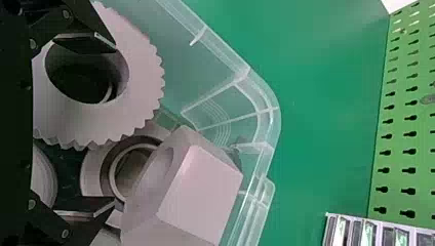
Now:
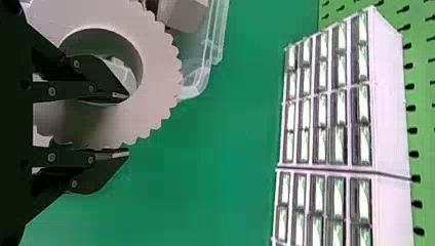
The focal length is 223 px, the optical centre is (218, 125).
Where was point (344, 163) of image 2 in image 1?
out of view
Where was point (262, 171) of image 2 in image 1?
out of view
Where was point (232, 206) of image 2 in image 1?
out of view
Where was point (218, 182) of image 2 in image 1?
out of view
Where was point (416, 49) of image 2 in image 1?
out of view
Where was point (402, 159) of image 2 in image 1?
out of view
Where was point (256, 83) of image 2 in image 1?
out of view
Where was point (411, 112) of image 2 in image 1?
out of view
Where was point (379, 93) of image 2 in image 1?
out of view
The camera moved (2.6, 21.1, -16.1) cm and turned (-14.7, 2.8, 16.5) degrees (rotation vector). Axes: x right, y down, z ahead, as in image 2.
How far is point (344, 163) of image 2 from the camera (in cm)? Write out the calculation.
In image 1: out of view, so can't triangulate
Depth ≈ 41.8 cm
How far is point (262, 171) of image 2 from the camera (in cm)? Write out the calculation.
In image 1: out of view, so can't triangulate
Depth ≈ 52.8 cm
